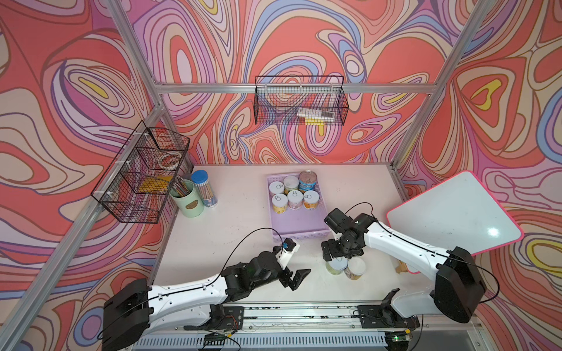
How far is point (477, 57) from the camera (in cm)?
74.0
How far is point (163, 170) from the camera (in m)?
0.844
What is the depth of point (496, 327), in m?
0.688
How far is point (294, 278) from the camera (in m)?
0.663
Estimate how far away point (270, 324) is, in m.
0.743
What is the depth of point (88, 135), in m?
0.617
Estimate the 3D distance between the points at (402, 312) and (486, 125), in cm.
65.8
